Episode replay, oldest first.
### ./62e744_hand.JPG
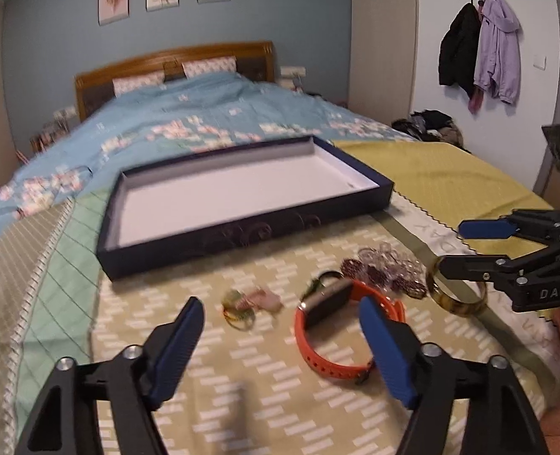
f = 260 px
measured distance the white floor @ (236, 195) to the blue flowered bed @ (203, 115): 32.5 inches
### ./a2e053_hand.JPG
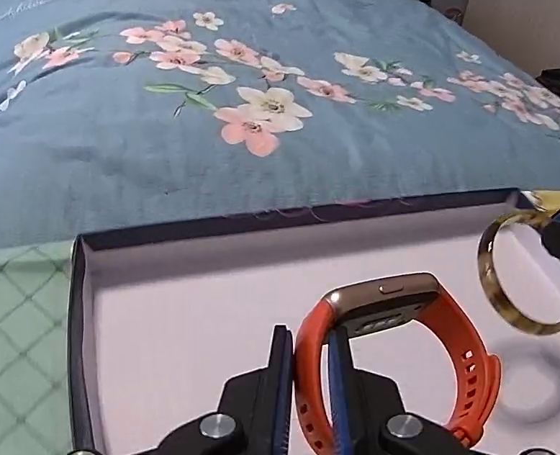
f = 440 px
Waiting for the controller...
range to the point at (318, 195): 17.7 inches
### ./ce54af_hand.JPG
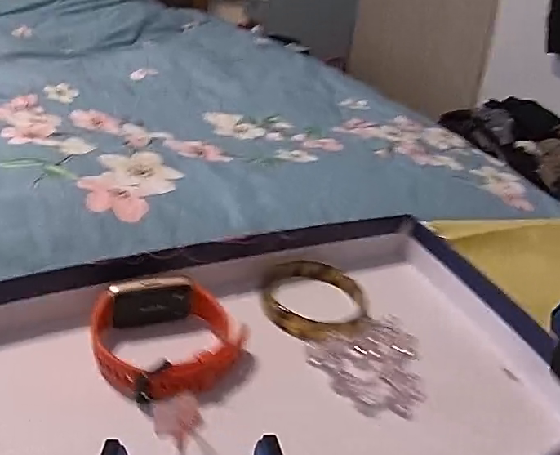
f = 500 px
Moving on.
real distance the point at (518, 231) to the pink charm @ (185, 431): 13.8 inches
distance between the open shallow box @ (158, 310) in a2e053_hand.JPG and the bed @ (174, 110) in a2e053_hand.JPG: 11.8 inches
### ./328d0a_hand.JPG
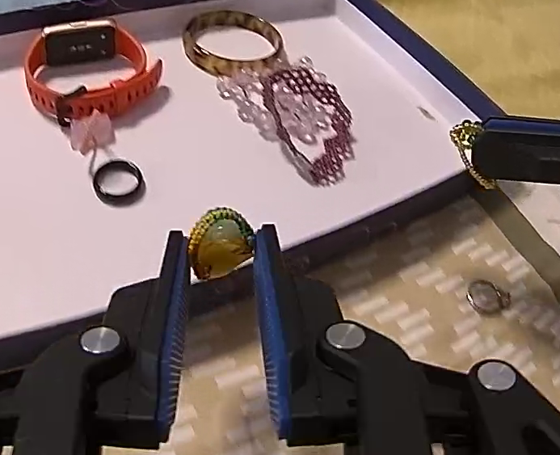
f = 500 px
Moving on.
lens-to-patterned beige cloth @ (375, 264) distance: 8.5 inches
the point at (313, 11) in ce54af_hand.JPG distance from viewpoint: 97.5 inches
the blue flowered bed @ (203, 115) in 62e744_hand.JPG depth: 37.6 inches
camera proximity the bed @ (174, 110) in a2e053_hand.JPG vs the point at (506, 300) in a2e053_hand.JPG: the point at (506, 300) in a2e053_hand.JPG
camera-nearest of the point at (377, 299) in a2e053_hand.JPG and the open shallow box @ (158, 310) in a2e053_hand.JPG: the point at (377, 299) in a2e053_hand.JPG
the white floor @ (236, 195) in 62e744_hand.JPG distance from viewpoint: 11.6 inches
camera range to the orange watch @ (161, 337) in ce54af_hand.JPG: 9.4 inches
